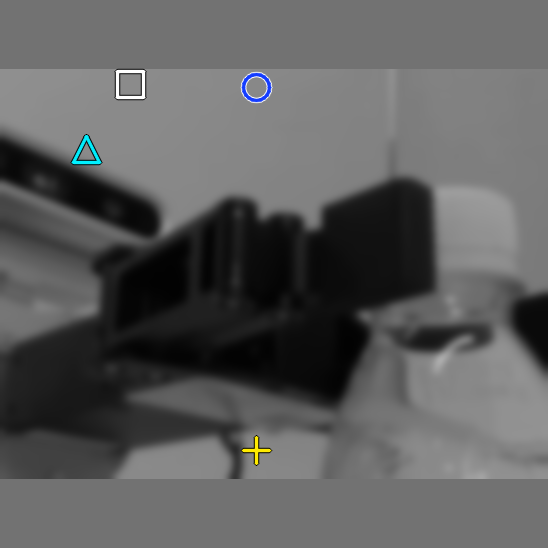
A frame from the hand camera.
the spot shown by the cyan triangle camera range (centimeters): 71.9
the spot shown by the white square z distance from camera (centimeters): 72.8
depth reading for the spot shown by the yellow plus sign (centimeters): 80.0
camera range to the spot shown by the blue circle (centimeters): 77.0
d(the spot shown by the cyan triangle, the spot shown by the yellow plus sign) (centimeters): 30.8
